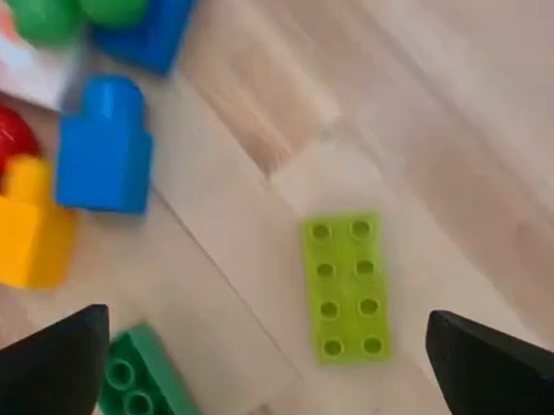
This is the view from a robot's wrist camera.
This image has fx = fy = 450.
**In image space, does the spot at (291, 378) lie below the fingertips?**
Yes

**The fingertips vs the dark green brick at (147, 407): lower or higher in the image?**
Higher

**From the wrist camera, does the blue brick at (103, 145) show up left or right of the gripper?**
Left

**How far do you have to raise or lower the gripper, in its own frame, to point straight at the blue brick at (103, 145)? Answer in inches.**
Up: 1.2in

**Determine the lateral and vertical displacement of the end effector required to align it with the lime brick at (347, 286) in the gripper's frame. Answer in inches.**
Right: 1.5in / down: 1.0in

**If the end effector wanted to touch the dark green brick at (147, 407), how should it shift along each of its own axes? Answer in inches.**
Left: 1.8in / down: 3.1in / forward: 2.5in

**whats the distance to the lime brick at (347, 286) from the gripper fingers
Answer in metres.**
~0.088m

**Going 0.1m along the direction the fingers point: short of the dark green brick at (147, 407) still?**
No

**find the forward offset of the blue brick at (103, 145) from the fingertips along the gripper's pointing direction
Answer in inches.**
~3.8in

